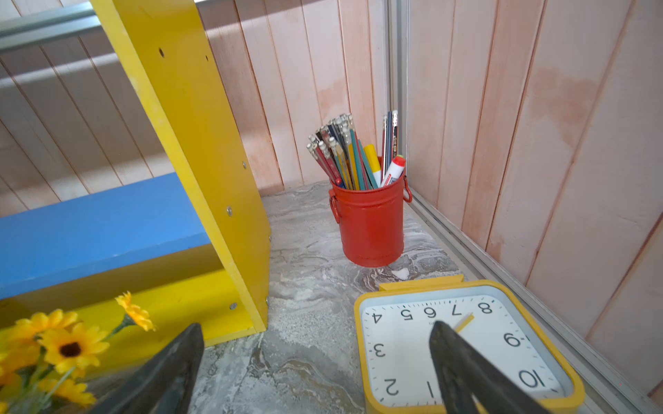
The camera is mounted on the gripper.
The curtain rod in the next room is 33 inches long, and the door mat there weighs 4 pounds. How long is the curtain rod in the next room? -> The curtain rod is 33 inches long.
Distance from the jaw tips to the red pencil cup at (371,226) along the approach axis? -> That'd be 189mm.
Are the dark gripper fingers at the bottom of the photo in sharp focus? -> No, the dark gripper fingers look blurry.
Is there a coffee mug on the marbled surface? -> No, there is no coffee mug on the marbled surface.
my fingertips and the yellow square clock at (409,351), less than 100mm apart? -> no
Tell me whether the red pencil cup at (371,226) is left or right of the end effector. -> Looks like right.
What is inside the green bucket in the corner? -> The bucket is red, not green, and it holds pencils and markers.
